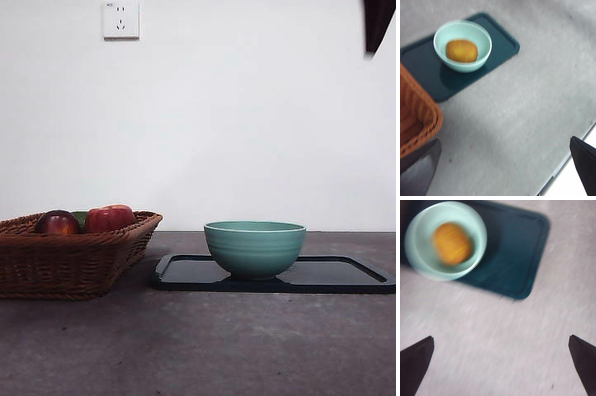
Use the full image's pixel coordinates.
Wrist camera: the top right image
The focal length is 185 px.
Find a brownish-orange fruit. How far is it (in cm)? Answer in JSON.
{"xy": [461, 50], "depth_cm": 39.9}
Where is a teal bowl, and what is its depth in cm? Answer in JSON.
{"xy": [441, 41], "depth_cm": 41.3}
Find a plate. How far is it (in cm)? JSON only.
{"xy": [417, 61], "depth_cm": 41.9}
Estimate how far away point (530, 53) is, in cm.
49.8
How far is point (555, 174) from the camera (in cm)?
36.9
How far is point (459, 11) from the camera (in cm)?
51.9
